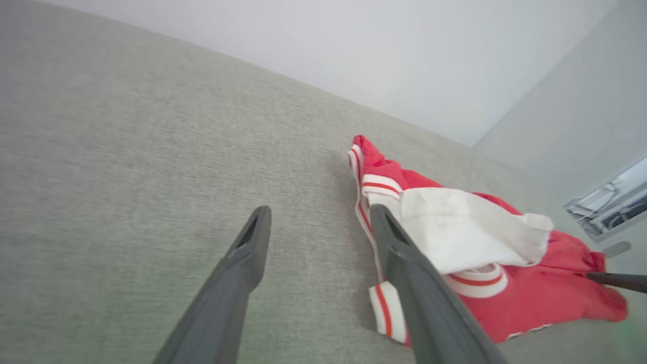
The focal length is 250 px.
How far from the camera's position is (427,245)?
0.150 metres

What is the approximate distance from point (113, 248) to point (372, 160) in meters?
0.178

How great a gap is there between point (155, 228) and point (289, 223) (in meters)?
0.082

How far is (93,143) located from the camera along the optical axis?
0.163 m

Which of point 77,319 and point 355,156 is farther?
point 355,156

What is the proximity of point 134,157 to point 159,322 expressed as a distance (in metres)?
0.108

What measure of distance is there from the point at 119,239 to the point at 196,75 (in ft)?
0.634

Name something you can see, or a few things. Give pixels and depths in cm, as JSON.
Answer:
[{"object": "garment", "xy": [531, 293], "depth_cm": 21.3}]

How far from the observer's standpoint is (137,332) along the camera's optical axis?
0.112 metres

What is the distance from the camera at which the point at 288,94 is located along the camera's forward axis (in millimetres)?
319

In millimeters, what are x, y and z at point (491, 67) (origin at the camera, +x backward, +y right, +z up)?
(-596, 414, 250)

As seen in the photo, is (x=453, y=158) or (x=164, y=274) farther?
(x=453, y=158)

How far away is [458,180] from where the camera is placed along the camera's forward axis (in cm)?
33.8

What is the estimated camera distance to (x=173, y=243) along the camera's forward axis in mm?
143

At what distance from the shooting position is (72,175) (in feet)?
0.476

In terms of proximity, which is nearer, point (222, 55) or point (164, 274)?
point (164, 274)

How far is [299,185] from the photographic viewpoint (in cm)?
20.8

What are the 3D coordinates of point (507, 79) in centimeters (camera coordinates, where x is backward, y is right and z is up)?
(-62.5, 47.8, 23.5)
